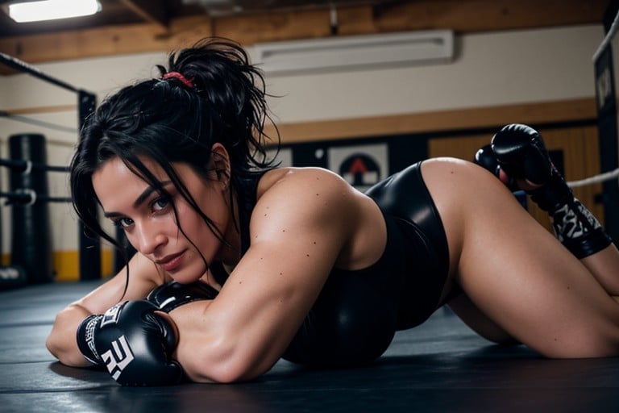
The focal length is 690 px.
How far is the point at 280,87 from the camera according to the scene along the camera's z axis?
247 inches

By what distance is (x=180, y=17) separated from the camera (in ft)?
20.8

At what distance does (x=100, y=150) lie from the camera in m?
1.08

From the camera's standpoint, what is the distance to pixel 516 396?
0.93 metres

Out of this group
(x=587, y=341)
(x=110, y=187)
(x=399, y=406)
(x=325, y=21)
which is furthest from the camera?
(x=325, y=21)

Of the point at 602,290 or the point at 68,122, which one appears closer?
the point at 602,290

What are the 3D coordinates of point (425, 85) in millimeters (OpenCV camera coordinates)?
(1023, -1073, 6074)

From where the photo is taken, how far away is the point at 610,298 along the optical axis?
136 cm

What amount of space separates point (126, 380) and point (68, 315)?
37 centimetres

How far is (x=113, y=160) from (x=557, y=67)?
5.50 metres

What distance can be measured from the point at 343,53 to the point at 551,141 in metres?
1.96

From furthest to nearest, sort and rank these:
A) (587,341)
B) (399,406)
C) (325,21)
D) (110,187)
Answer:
(325,21), (587,341), (110,187), (399,406)

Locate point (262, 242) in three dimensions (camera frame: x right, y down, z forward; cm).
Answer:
(-7, 6, 106)

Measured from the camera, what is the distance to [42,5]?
195 inches

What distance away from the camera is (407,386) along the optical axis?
1037 millimetres

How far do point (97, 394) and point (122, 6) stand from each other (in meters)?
5.67

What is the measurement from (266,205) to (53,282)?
5281mm

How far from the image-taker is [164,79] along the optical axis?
3.87 ft

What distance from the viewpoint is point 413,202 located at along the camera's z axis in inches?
54.7

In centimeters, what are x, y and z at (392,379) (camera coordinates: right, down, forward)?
(14, 28, 112)

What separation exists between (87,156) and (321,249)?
1.33 feet

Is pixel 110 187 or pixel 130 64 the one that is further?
pixel 130 64
